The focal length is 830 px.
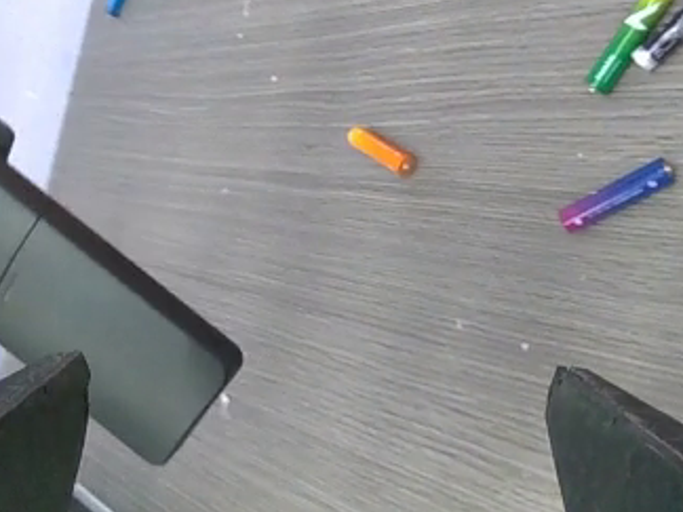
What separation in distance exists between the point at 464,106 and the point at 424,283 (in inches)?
3.20

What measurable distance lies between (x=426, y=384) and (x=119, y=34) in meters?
0.430

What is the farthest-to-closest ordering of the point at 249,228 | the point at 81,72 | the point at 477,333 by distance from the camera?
the point at 81,72 > the point at 249,228 > the point at 477,333

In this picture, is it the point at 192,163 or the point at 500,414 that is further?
the point at 192,163

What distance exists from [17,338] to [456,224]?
21.6 centimetres

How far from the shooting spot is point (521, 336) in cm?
32.7

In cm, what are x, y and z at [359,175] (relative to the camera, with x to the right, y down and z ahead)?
(0.9, -4.0, 41.6)

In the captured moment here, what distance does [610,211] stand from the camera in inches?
12.00

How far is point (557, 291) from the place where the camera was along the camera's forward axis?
0.319 metres

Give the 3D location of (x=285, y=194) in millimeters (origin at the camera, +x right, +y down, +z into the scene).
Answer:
(-31, -33, 456)

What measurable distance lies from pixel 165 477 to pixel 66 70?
0.422 metres

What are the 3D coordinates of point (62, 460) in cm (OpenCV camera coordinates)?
(-4.7, 3.5, 13.8)

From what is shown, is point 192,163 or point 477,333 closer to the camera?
point 477,333

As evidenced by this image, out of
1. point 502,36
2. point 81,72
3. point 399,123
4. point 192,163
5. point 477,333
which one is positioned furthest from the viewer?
point 81,72

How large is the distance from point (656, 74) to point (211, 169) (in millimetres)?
287

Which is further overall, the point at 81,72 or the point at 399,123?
the point at 81,72

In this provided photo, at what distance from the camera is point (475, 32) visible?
377 mm

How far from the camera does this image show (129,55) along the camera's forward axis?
0.632 meters

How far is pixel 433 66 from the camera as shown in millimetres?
392

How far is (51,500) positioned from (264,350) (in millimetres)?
311

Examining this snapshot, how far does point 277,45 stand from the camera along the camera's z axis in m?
0.489

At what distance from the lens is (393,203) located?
394 millimetres

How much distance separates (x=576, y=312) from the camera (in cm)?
31.2
